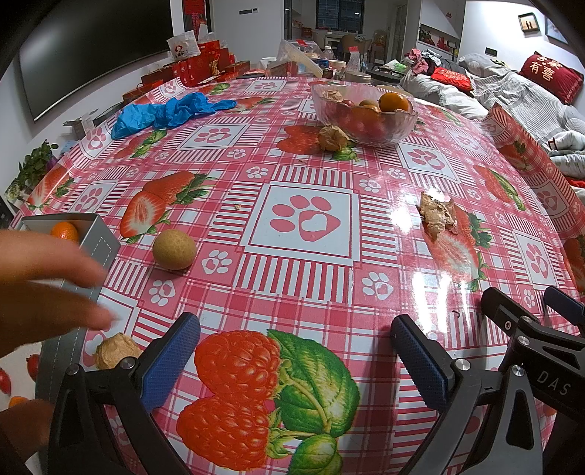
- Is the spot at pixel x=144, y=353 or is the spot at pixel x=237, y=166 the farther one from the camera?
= spot at pixel x=237, y=166
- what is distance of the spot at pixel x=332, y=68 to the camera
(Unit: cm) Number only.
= 96.0
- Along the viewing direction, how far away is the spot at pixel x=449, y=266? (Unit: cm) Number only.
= 13.2
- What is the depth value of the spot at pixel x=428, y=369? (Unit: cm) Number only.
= 6.3
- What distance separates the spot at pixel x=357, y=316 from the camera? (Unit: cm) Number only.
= 11.4
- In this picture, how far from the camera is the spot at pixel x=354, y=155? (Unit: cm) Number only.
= 21.4
